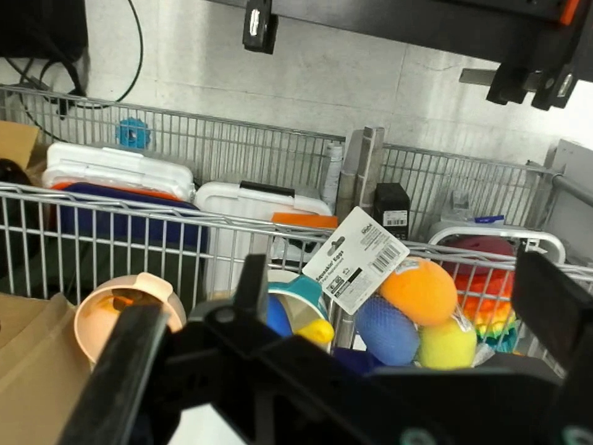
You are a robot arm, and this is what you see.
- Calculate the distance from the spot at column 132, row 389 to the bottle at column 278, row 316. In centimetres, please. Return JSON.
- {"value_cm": 41.6}
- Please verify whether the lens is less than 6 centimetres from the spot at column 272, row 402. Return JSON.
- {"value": false}
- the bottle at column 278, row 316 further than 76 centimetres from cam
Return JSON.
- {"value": false}
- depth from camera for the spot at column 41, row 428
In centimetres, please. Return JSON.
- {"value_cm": 49.7}
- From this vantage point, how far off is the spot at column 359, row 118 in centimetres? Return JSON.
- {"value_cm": 116.7}
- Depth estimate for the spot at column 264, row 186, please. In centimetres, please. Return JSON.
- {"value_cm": 97.1}
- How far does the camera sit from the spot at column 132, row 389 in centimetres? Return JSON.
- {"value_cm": 8.8}
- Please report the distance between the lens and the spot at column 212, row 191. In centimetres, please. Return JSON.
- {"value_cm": 93.8}
